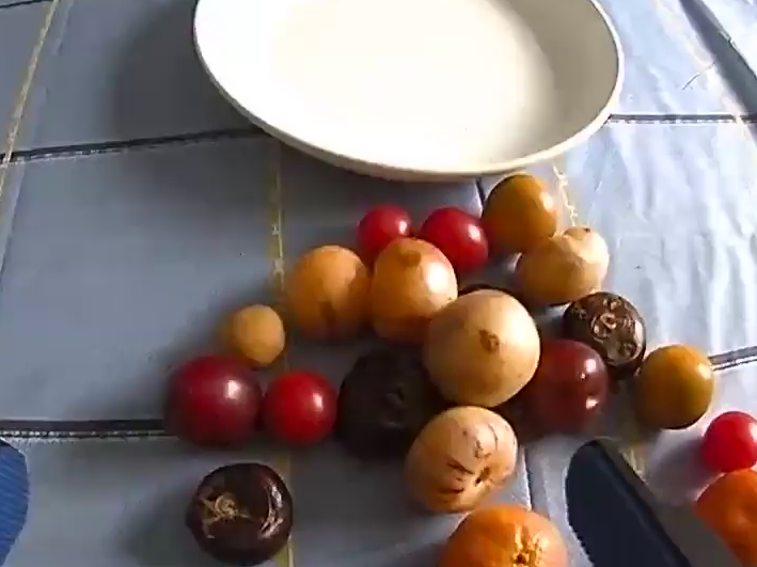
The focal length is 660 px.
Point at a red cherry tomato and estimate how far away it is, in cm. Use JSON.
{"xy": [301, 400], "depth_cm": 25.3}
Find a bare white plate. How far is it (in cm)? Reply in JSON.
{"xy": [420, 49], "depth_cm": 38.6}
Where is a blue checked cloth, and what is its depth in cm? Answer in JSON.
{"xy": [11, 208], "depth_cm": 33.8}
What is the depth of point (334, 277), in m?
0.275
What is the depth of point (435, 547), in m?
0.242
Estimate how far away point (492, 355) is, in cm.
23.1
